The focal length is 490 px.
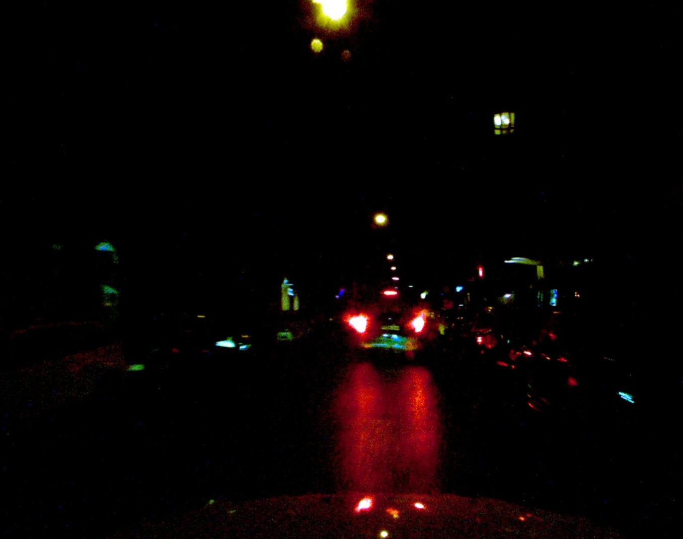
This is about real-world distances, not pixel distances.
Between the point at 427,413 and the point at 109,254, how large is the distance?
11.7 meters

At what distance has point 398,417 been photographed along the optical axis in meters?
6.55

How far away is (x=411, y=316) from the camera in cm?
1330

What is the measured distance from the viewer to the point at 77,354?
714cm

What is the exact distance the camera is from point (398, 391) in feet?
27.2

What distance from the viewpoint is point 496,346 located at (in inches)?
346

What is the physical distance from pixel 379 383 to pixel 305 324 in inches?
592

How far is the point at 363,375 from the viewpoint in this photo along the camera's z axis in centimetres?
1020

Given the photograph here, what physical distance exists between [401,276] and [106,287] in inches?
398

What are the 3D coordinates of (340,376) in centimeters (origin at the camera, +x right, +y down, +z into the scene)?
(0, 223, 1001)

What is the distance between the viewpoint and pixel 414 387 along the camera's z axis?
8.65 metres

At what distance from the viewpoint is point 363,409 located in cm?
695

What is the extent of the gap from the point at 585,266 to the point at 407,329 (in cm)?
945

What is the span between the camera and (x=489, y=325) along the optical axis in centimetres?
886

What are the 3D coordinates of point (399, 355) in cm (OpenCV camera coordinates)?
(164, 240, 1332)

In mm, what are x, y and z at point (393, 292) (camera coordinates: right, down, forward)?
(1475, 671, 13570)
